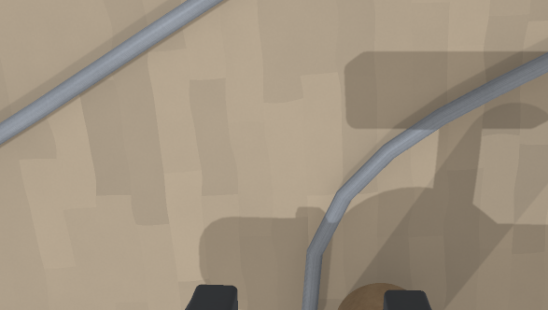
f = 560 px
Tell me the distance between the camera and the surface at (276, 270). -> about 9.1 inches
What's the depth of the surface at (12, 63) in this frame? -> about 8.6 inches
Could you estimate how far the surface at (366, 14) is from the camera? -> about 8.0 inches
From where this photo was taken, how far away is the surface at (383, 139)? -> about 8.5 inches
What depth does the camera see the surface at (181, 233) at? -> about 9.1 inches
